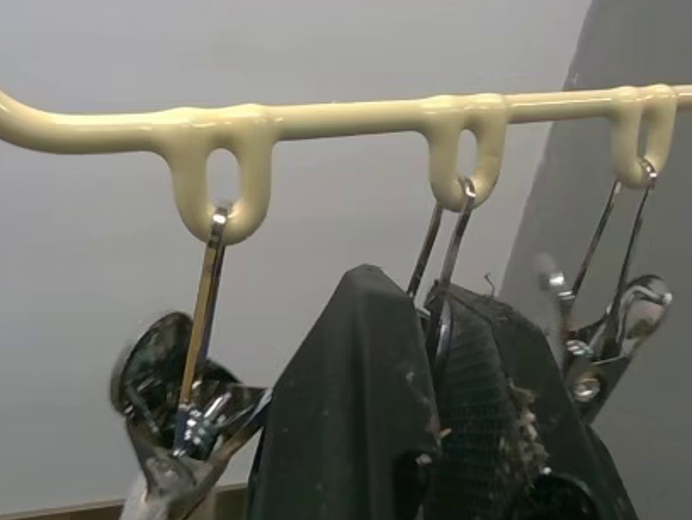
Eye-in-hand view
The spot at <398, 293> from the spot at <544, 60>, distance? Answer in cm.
81.5
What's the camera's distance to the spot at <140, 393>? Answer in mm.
102
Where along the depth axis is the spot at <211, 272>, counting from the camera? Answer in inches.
4.5
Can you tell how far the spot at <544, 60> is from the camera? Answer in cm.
82.1
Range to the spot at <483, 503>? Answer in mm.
66
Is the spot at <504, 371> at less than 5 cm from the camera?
no
